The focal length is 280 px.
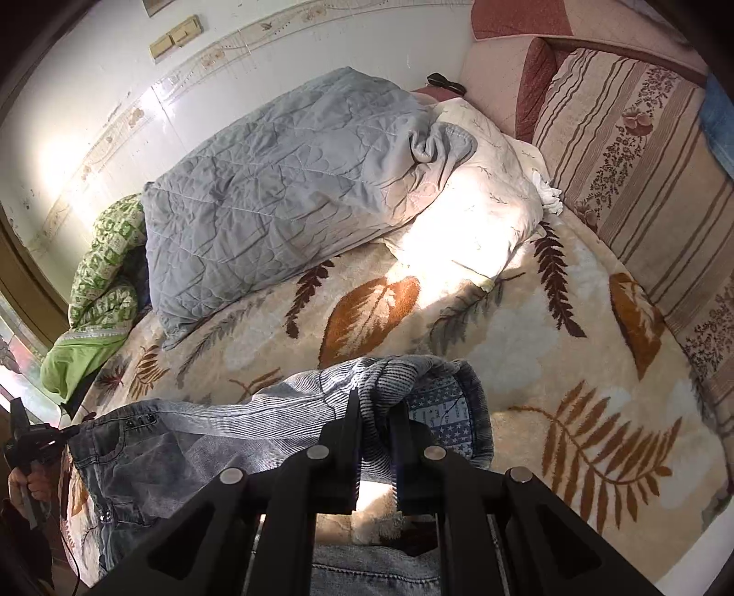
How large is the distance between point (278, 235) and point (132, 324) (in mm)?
511

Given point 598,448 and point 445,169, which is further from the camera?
point 445,169

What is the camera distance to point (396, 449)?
0.082 meters

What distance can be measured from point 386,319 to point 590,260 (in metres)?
0.286

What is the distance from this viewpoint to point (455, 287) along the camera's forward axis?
0.332 metres

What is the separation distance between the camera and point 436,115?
1.197ft

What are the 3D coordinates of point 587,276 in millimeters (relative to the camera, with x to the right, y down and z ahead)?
(267, -58, 269)

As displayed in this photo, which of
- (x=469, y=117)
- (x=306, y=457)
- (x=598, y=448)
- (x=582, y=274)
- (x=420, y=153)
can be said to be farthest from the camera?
(x=469, y=117)

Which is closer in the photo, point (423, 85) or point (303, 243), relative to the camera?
point (303, 243)

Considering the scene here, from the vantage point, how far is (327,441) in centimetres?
8.7

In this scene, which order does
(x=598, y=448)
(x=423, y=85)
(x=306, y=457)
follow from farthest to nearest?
(x=423, y=85), (x=598, y=448), (x=306, y=457)

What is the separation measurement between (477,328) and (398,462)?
0.790 feet

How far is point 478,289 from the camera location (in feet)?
1.048

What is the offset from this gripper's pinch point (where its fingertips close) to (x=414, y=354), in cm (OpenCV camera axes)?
(4.3, -0.5, 15.4)

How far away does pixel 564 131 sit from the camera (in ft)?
1.031

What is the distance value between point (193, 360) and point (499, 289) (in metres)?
0.479

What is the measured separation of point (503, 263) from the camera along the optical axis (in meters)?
0.305

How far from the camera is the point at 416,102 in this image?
0.382m

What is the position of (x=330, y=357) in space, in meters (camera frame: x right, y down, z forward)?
(-0.048, 0.040, 0.331)

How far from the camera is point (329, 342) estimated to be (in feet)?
1.132

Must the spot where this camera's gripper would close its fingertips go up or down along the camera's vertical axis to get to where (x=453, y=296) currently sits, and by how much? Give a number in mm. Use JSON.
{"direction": "up", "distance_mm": 68}

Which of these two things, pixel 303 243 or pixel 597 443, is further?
pixel 303 243

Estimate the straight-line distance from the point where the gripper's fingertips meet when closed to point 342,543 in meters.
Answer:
0.161

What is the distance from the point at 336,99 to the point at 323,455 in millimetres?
516

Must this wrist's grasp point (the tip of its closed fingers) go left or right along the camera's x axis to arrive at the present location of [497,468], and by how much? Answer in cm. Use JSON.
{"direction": "right", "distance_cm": 10.4}

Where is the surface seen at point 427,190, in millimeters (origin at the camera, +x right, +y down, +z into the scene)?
(76, -181, 348)

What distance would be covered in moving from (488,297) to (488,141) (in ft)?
0.830
